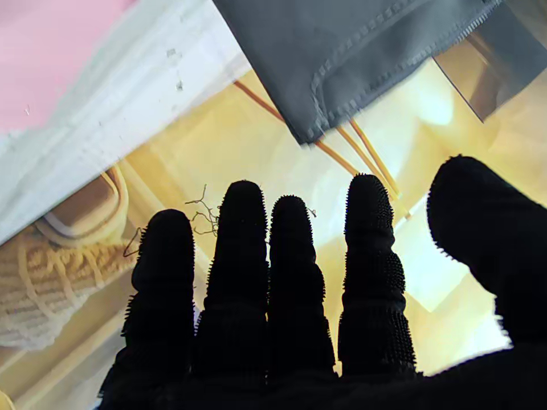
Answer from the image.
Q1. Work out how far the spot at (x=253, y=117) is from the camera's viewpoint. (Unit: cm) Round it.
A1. about 56 centimetres

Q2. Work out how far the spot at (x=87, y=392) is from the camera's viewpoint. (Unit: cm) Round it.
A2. about 44 centimetres

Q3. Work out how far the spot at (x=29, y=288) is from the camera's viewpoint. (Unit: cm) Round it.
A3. about 45 centimetres

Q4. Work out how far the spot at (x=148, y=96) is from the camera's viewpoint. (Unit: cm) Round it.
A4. about 39 centimetres

